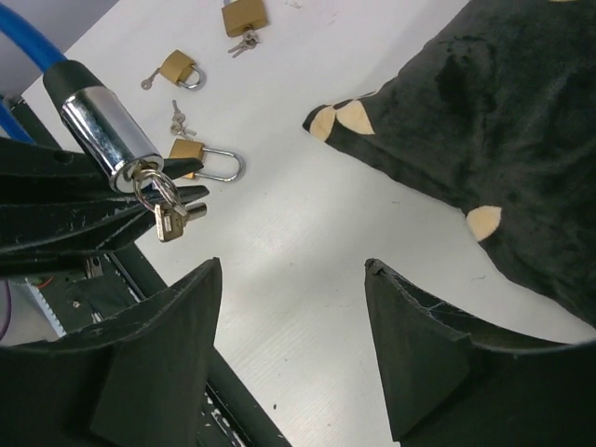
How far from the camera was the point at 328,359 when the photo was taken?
1.492 feet

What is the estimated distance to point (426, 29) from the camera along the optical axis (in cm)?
51.9

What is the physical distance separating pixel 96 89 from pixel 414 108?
31.4 centimetres

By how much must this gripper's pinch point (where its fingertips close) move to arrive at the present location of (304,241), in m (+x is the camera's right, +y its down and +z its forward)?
(0.010, 0.006, 0.342)

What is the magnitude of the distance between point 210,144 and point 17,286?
1.228ft

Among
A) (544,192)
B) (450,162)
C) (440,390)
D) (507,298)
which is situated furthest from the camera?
(507,298)

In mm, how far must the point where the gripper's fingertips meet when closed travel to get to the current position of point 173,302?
62

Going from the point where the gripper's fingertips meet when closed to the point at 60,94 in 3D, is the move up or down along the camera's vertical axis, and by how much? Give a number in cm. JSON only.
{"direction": "up", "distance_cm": 7.0}

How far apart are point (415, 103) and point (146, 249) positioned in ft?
1.352

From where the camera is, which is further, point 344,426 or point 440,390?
point 344,426

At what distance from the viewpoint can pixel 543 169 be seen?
31.0 cm

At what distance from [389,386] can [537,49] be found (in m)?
0.316

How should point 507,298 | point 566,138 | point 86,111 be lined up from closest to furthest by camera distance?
point 86,111
point 566,138
point 507,298

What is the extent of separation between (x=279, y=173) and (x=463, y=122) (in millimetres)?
252

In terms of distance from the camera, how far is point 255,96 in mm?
549

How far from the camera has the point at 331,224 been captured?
48.9cm

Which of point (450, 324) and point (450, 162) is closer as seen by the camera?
point (450, 324)

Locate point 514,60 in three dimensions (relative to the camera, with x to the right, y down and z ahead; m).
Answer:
(0.185, -0.140, 0.307)

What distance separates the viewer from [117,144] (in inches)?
5.56

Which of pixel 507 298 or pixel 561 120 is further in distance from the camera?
pixel 507 298

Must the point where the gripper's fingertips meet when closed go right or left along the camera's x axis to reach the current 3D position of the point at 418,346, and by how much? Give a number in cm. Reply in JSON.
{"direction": "right", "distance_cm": 3.1}

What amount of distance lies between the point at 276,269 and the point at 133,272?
0.217 m

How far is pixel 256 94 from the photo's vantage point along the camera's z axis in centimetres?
55.0

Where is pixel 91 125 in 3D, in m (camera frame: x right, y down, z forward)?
(-0.082, -0.039, 0.143)

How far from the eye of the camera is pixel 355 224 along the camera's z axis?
48.2 cm

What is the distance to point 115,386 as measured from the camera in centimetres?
6.2

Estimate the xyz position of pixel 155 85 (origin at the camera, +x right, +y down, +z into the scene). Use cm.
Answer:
(-23.2, -22.7, 58.8)
